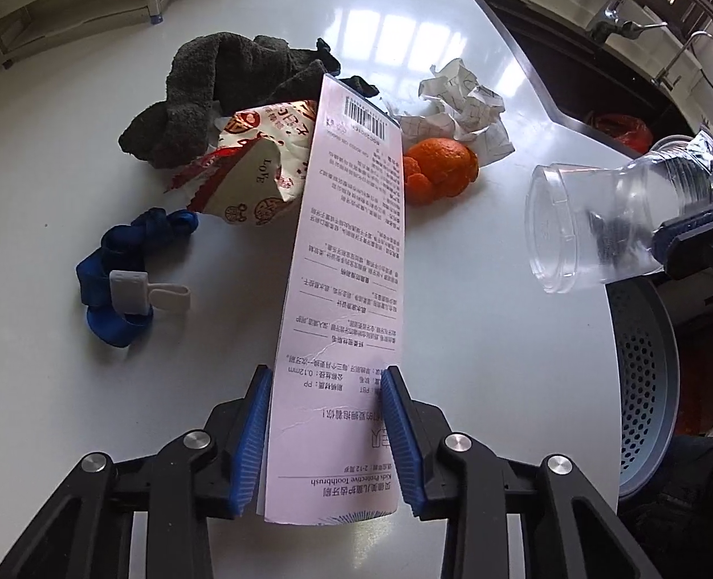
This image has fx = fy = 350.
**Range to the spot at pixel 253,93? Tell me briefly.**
151 mm from the camera.

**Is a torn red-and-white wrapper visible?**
Yes

